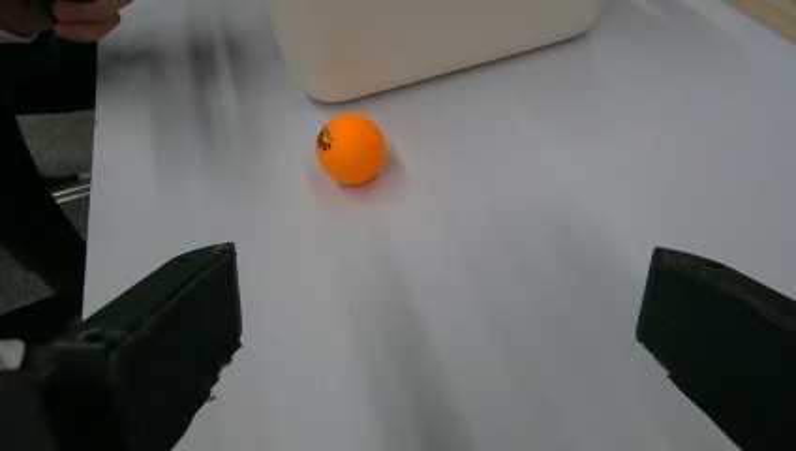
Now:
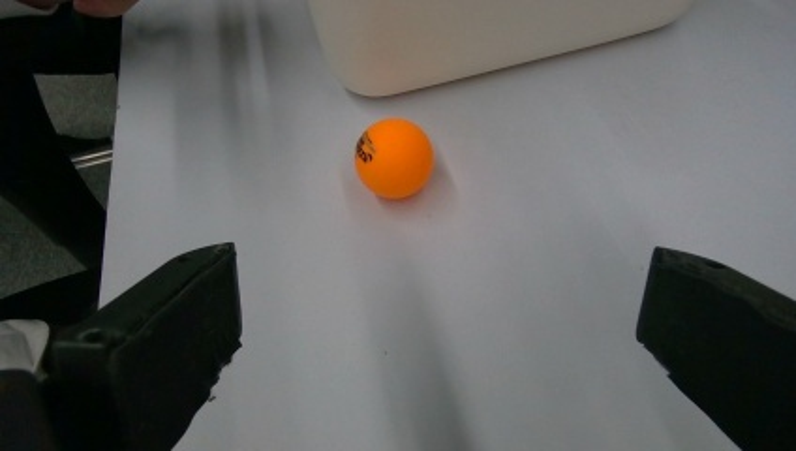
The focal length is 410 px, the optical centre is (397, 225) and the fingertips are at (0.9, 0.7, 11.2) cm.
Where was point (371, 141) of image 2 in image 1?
[329, 132]
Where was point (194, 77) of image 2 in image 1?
[168, 94]
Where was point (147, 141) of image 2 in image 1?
[126, 151]
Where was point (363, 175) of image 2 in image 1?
[324, 164]
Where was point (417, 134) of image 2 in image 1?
[370, 126]
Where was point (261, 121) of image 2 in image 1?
[232, 128]
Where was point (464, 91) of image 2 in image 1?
[412, 93]
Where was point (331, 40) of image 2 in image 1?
[290, 51]
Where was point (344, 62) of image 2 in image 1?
[304, 69]
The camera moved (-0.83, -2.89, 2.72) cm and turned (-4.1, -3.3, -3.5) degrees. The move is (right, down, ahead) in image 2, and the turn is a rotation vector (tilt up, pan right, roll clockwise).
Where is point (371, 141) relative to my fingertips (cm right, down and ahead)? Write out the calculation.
Same point in image 1: (329, 132)
Lens distortion: small
With the camera's turn undone = (329, 132) rotated by (4.1, 3.3, 3.5) degrees = (359, 98)
Shift in y = 98 - 141 = -43 px
Pixels from centre = 98 - 225 = -127 px
Depth = (focal length * move down - pixels from centre * move ahead) / shift = (410 * (-2.89) - (-127) * 2.72) / (-43) = (-1184.9 - (-345.44)) / (-43) = -839.46 / (-43) = 19.5 cm
Right of the camera = (x - centre x) * depth / focal length = (371 - 397) * 19.5 / 410 = -1.2 cm
Down from the camera = (y - centre y) * depth / focal length = (141 - 225) * 19.5 / 410 = -4.0 cm
Offset = (right, down, depth) - fingertips = (-1.2, -4.0, 19.5) - (0.9, 0.7, 11.2) = (-2.1, -4.7, 8.3) cm
Would the fingertips close on that exact spot? no
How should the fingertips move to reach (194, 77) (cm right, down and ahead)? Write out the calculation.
Same point in image 1: (168, 94)
Lens distortion: small
With the camera's turn undone = (168, 94) rotated by (4.1, 3.3, 3.5) degrees = (202, 52)
Shift in y = 52 - 77 = -25 px
Pixels from centre = 52 - 225 = -173 px
Depth = (focal length * move down - pixels from centre * move ahead) / shift = (410 * (-2.89) - (-173) * 2.72) / (-25) = (-1184.9 - (-470.56)) / (-25) = -714.34 / (-25) = 28.6 cm
Right of the camera = (x - centre x) * depth / focal length = (194 - 397) * 28.6 / 410 = -14.2 cm
Down from the camera = (y - centre y) * depth / focal length = (77 - 225) * 28.6 / 410 = -10.3 cm
Offset = (right, down, depth) - fingertips = (-14.2, -10.3, 28.6) - (0.9, 0.7, 11.2) = (-15.1, -11.0, 17.4) cm
Would the fingertips close on that exact spot? no
